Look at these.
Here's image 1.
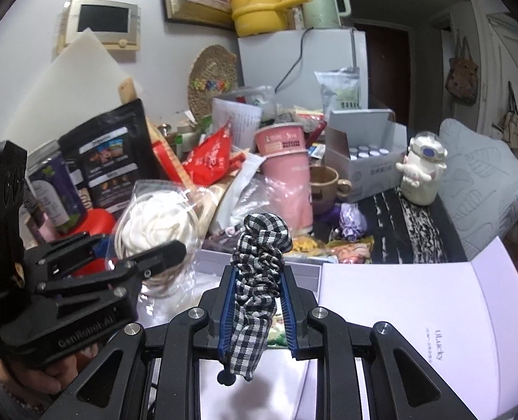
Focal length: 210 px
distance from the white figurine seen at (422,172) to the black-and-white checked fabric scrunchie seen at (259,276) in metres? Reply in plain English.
Around 0.433 meters.
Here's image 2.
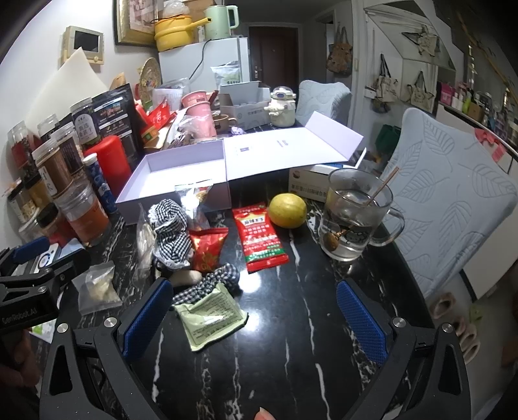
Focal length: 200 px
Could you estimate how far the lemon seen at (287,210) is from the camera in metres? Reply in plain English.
Approximately 0.286 meters.
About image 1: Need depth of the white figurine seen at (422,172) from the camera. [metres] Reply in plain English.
0.346 meters or so.
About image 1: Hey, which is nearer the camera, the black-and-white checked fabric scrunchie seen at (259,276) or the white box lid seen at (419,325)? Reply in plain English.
Going with the black-and-white checked fabric scrunchie.
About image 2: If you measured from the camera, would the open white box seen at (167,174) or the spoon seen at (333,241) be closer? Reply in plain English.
It's the spoon.
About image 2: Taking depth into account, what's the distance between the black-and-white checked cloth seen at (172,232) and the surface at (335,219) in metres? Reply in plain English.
They're about 0.204 meters apart.
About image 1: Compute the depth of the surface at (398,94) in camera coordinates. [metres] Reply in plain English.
Roughly 2.538 meters from the viewpoint.
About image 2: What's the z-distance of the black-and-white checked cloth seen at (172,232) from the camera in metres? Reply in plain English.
About 0.241 meters from the camera.
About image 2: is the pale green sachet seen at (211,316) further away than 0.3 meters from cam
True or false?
false
